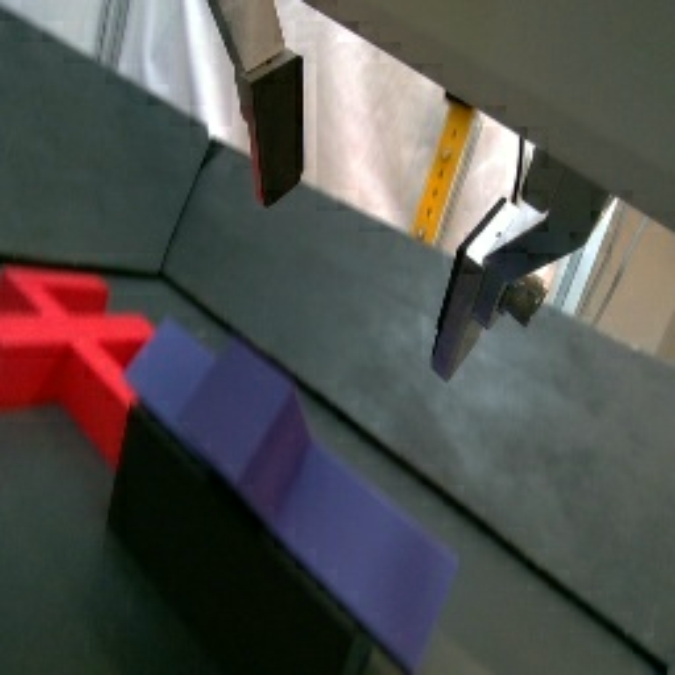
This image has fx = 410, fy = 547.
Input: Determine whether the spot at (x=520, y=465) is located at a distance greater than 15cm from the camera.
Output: yes
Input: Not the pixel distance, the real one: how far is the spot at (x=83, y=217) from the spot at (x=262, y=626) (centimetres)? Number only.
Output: 41.0
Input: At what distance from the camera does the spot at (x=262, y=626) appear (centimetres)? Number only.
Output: 15.1
